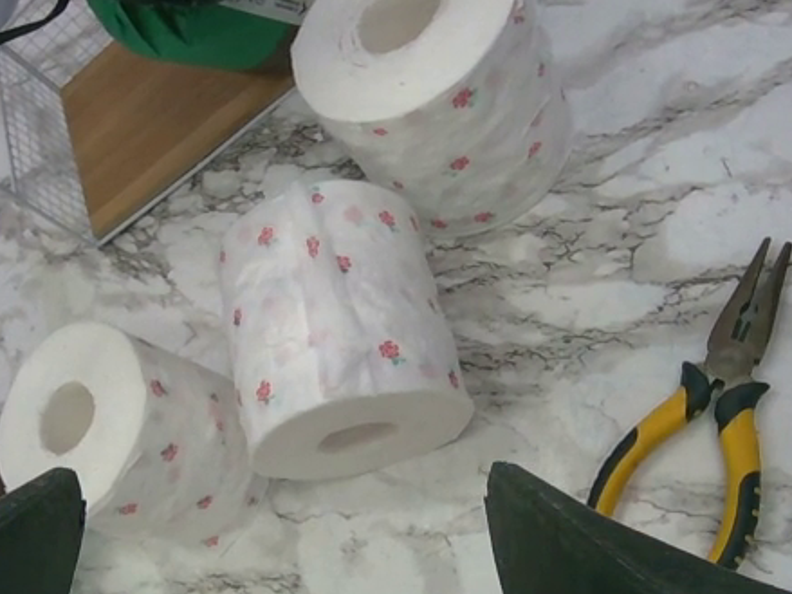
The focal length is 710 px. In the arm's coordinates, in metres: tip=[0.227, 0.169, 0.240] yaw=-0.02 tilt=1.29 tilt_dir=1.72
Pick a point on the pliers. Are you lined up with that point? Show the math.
Pliers: at (740, 336)
Spot straight below the gripper: (547, 581)
Offset right in the image ≈ 0.099 m
Offset up in the image ≈ 0.095 m
Image right, in the arm's axes = (cos(yaw), sin(yaw)) = (cos(-0.02), sin(-0.02)) = (1.000, -0.020)
Image up, in the arm's axes = (-sin(yaw), cos(yaw)) = (0.020, 1.000)
Move = offset right × image right + offset up × image up = 0.099 × (1.000, -0.020) + 0.095 × (0.020, 1.000) = (0.101, 0.093) m
Target = tip + move = (0.227, 0.169) + (0.101, 0.093) = (0.328, 0.262) m
Distance to move = √(0.101² + 0.093²) = 0.137 m
Lined up (within 0.02 m)? 0.137 ≥ 0.02, so no
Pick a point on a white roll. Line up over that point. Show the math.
White roll: at (423, 65)
Spot straight below the gripper: (547, 581)
Offset right in the image ≈ 0.004 m
Offset up in the image ≈ 0.204 m
Image right, in the arm's axes = (cos(yaw), sin(yaw)) = (cos(-0.02), sin(-0.02)) = (1.000, -0.020)
Image up, in the arm's axes = (-sin(yaw), cos(yaw)) = (0.020, 1.000)
Move = offset right × image right + offset up × image up = 0.004 × (1.000, -0.020) + 0.204 × (0.020, 1.000) = (0.008, 0.204) m
Target = tip + move = (0.227, 0.169) + (0.008, 0.204) = (0.235, 0.373) m
Distance to move = √(0.008² + 0.204²) = 0.204 m
Already lined up (within 0.02 m)? 0.204 ≥ 0.02, so no
